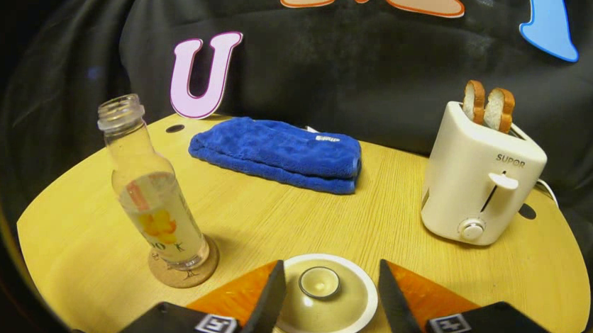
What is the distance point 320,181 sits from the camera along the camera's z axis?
352mm

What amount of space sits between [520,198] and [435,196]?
4.36 inches

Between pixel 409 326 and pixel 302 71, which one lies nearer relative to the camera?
pixel 409 326

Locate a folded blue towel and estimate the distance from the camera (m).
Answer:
[279, 154], 0.391 m

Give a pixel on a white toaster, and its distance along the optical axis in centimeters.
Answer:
[479,187], 18.5 centimeters

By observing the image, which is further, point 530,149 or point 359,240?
point 359,240

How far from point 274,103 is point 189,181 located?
1.071ft

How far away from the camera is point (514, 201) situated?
0.16 metres

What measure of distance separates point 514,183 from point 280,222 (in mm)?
289

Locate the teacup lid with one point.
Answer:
(325, 297)

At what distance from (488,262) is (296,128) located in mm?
477

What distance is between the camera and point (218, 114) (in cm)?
68.4

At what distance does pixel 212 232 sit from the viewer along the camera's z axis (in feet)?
0.91

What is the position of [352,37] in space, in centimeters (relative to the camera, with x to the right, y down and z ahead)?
(10.3, -30.6, 39.6)

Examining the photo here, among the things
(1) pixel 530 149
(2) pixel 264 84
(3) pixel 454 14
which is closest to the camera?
(1) pixel 530 149

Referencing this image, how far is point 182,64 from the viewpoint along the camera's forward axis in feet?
1.95

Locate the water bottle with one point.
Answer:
[154,192]

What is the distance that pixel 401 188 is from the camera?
1.162 feet

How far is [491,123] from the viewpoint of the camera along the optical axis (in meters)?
0.24

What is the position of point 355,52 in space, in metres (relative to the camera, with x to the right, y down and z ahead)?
(0.113, -0.275, 0.413)

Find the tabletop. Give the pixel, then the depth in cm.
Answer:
[376,192], 34.8 cm

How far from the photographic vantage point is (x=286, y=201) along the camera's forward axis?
33.5 cm
